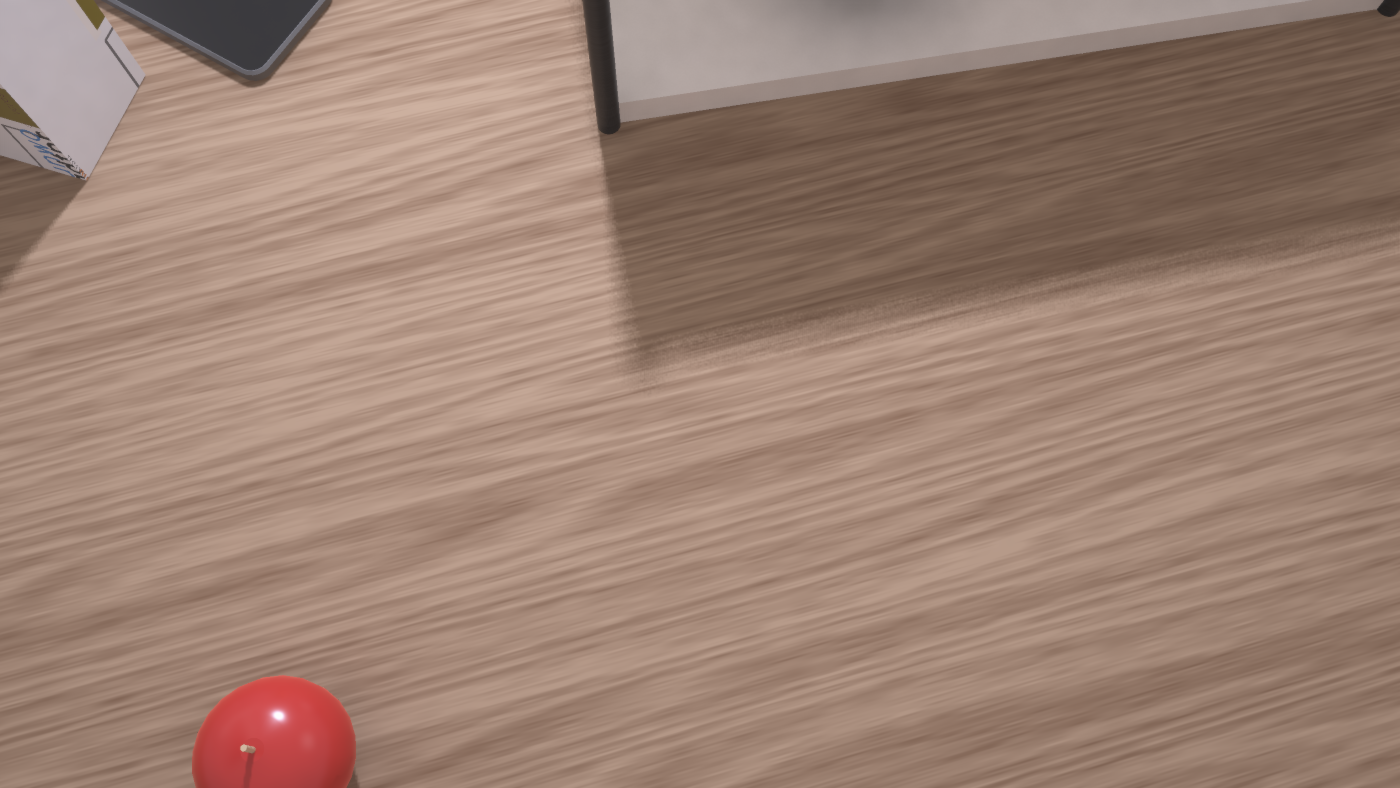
what is distance of pixel (307, 709) to the camera
19.5 in.
Estimate depth: pixel (488, 389).
23.4 in.
If I drew a straight line from pixel (562, 491) to pixel (1249, 321), how long would it be?
13.7 in.
Camera distance of pixel (832, 6)?
25.7 in.
